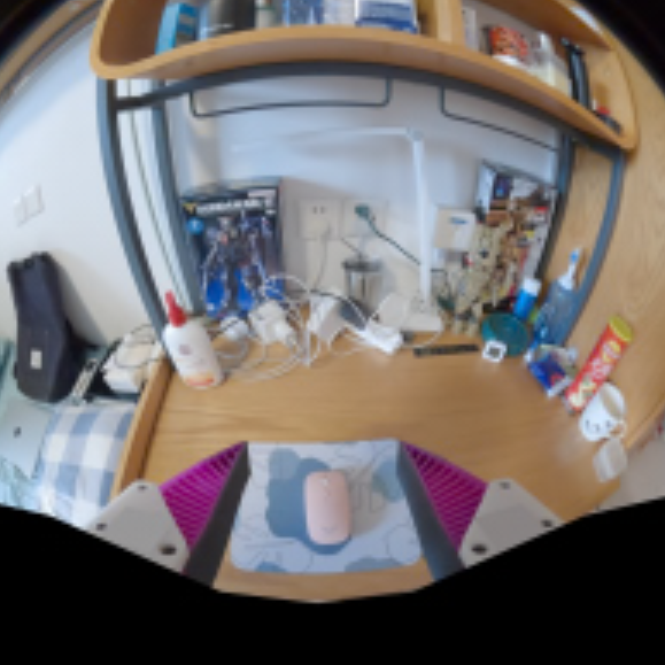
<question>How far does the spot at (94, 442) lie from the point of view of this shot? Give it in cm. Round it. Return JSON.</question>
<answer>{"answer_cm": 44}</answer>
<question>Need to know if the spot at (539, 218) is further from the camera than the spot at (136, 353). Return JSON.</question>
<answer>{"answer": false}</answer>
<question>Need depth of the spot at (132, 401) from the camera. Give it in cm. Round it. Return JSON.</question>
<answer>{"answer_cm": 63}</answer>
